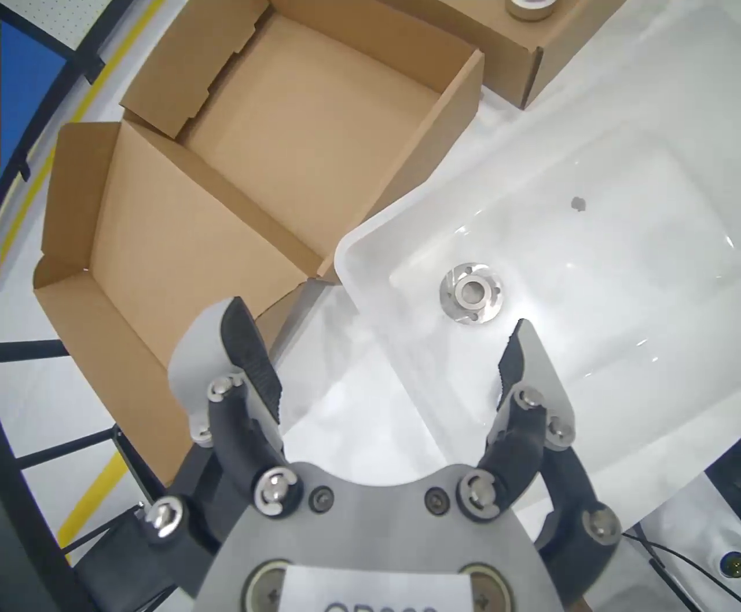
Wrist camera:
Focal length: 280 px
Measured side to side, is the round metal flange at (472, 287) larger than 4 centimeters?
yes
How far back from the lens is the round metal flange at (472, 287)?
The round metal flange at (472, 287) sits about 24.7 centimeters away.
